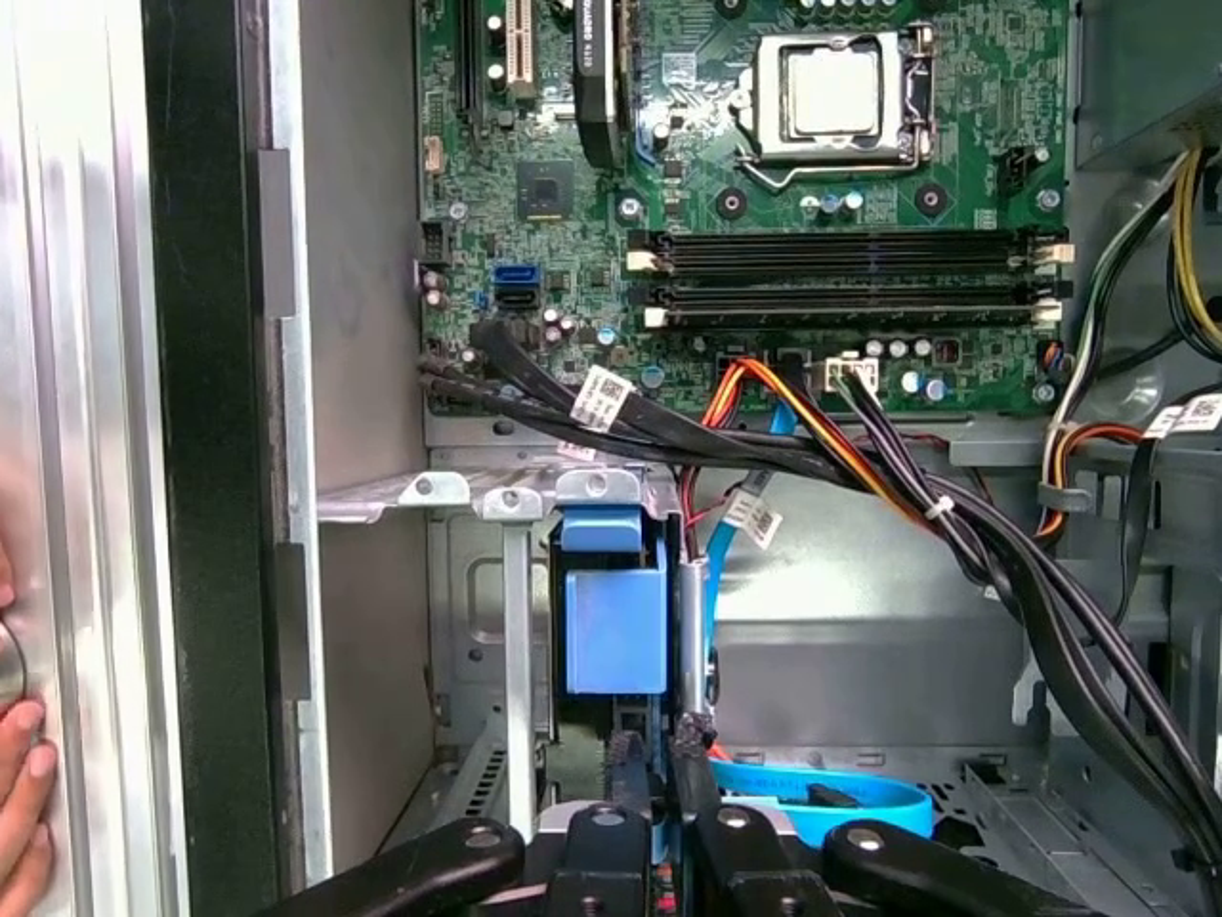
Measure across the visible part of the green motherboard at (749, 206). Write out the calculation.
Real size ≈ 24.3 cm
Edge pixels: (422, 206), (1060, 206)
Apparent size = 1060 - 422 = 638 px
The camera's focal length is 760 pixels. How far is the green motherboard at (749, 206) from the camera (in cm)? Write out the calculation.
Distance = focal length × real size / apparent size = 760 × 24.3 / 638 = 28.9 cm
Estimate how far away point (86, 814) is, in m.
0.34
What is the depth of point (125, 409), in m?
0.33
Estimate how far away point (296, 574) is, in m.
0.15
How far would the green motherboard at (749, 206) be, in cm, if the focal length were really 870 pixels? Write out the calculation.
Distance = focal length × real size / apparent size = 870 × 24.3 / 638 = 33.1 cm
